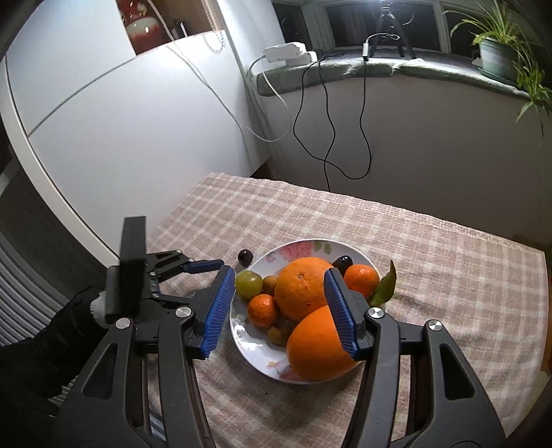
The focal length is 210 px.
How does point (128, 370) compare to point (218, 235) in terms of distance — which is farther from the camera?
point (218, 235)

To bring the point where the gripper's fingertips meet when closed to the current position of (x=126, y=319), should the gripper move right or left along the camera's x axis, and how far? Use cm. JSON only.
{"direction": "left", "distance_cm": 6.4}

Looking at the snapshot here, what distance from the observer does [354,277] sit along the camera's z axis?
0.197 m

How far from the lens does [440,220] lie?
0.260 metres

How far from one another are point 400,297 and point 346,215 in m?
0.157

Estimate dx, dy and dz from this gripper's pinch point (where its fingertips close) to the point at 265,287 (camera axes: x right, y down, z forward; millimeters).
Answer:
(-15, 45, 110)

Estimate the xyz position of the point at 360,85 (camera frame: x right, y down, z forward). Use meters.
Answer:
(0.199, -0.321, 0.413)

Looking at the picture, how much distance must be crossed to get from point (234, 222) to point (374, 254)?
0.248 m

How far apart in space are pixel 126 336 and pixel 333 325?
0.140 metres

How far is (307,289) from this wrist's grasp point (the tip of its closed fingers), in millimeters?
76

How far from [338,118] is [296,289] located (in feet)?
1.585

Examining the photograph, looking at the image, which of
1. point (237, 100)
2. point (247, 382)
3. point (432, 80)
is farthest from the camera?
point (237, 100)

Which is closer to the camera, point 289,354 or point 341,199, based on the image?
point 289,354

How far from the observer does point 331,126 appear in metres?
0.541

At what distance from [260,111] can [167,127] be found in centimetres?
33.3

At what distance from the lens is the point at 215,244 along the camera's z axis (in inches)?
14.36

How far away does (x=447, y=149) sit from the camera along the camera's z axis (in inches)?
15.20

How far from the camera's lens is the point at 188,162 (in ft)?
1.728

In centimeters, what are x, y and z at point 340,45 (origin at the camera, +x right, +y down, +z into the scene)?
(37.4, -103.1, 91.2)

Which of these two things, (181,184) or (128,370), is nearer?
(128,370)

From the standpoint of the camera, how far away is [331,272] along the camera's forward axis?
11.0cm

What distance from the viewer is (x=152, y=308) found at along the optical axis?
0.640 feet

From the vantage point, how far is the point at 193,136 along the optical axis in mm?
517

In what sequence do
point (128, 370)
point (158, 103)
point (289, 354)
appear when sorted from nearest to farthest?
1. point (128, 370)
2. point (289, 354)
3. point (158, 103)

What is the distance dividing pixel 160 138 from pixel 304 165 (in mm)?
472

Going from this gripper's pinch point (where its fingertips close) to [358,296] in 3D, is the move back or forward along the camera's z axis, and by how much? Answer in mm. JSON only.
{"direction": "back", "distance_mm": 41}

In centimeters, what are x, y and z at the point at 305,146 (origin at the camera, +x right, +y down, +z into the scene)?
(8.8, -22.6, 64.7)
